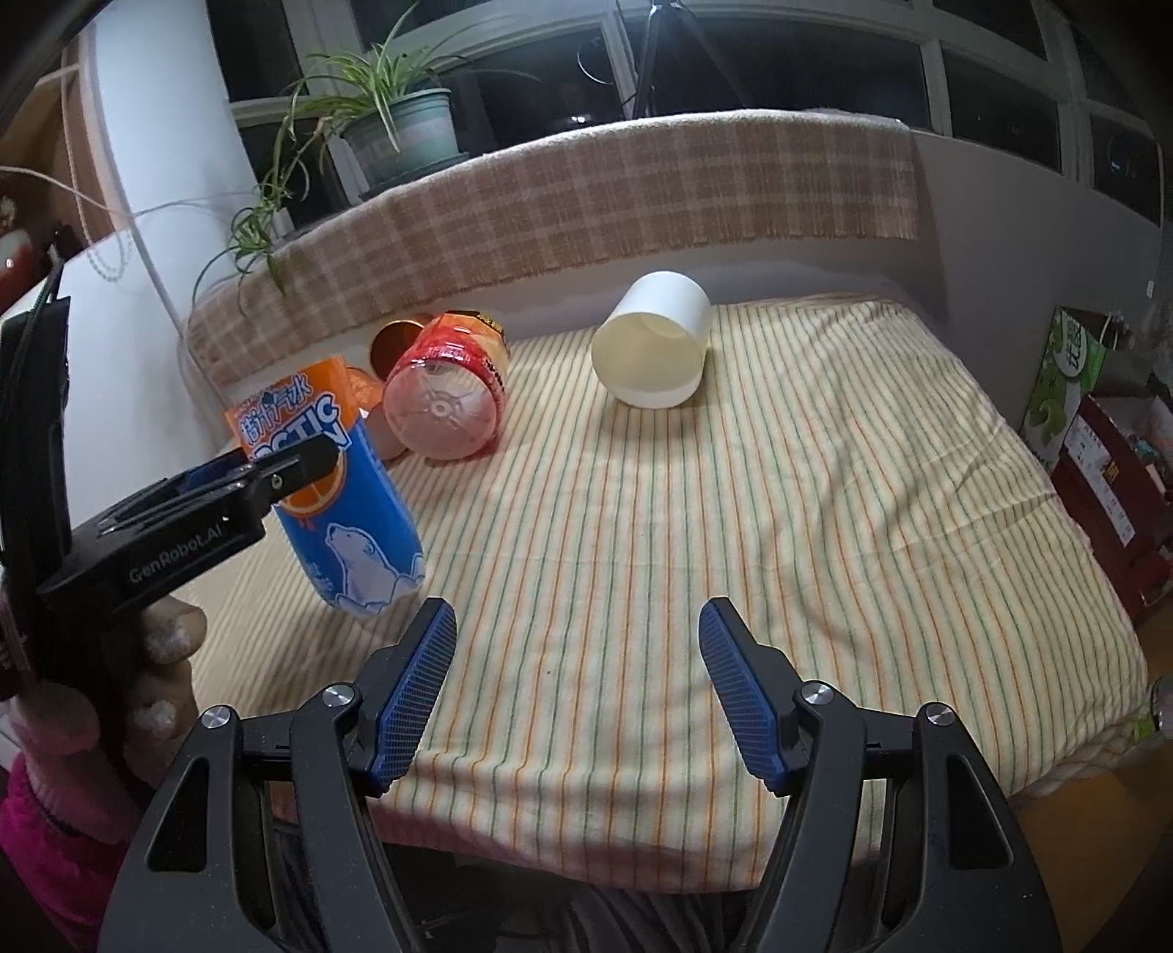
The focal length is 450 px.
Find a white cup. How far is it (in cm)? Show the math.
Location: (649, 349)
Edge pixels: (598, 329), (706, 349)
Apparent span = sqrt((706 - 598)^2 + (349 - 329)^2) = 110 px
Physical span ≈ 6.8 cm
Depth = focal length * physical span / apparent span = 450 * 6.8 / 110 = 27.8 cm
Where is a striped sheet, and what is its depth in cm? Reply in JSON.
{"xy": [841, 484], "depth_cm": 21.0}
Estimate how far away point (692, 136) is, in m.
0.293
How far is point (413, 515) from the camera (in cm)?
28.1
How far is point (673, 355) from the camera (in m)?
0.267
